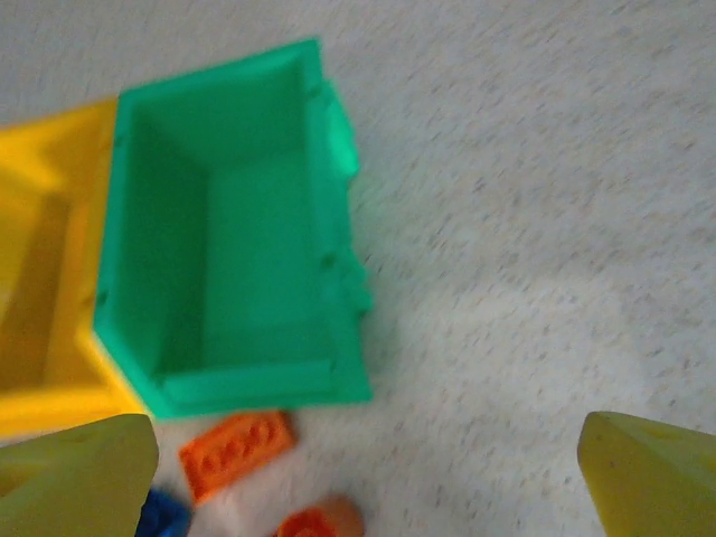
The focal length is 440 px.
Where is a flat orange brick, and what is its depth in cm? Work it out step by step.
Position in the image: (236, 451)
Opposite edges: (187, 477), (287, 416)
Apparent size = √((287 − 187)² + (477 − 416)²) = 117 px
Physical size ≈ 6.6 cm
Depth = focal length × physical size / apparent size = 440 × 6.6 / 117 = 24.8 cm
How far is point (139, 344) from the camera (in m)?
0.217
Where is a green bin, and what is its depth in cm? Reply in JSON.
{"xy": [225, 235], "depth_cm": 29.1}
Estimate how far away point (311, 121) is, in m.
0.208
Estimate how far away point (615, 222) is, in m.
0.235
